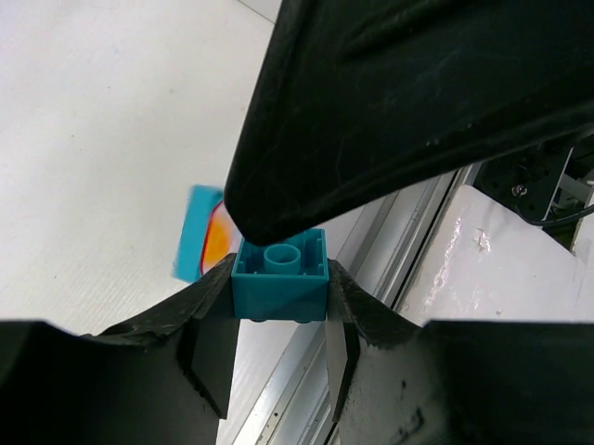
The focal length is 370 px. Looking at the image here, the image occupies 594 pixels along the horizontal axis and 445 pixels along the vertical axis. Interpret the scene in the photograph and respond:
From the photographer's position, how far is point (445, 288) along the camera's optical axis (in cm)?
31.1

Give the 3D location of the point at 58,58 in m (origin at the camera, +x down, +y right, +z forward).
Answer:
(-0.141, -0.201, 0.304)

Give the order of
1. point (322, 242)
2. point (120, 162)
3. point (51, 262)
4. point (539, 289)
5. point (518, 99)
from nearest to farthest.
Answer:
point (518, 99), point (322, 242), point (51, 262), point (120, 162), point (539, 289)

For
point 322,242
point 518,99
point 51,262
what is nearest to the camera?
point 518,99

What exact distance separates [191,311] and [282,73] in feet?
0.19

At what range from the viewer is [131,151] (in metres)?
0.30

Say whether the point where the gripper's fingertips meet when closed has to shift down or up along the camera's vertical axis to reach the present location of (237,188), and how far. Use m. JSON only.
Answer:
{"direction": "up", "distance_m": 0.024}

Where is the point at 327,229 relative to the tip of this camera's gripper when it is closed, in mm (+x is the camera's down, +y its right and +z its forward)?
(-14, 32, 162)

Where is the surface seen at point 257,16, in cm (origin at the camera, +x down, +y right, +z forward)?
(-19.7, -3.7, 34.0)

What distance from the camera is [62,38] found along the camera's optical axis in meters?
0.31

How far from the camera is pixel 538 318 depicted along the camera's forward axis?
0.32 m

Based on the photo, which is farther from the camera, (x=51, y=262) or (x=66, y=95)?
(x=66, y=95)

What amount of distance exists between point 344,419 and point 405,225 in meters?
0.27

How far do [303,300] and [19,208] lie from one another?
0.27 m

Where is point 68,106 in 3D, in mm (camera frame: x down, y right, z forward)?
(-99, -189, 298)

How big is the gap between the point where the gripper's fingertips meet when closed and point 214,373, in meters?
0.06

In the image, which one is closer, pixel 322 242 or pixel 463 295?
pixel 322 242

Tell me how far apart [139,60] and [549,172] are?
38.9cm

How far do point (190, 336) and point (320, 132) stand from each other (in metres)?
0.05

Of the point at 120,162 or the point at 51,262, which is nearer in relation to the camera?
the point at 51,262

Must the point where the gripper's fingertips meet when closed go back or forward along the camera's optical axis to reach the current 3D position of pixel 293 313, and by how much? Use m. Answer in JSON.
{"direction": "back", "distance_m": 0.026}

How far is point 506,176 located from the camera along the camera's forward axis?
336 millimetres

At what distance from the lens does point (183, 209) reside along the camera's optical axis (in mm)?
295

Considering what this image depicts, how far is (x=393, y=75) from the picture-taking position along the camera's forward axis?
5.8 cm

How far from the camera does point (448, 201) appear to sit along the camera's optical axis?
33.5 cm

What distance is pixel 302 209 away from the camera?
6.6cm
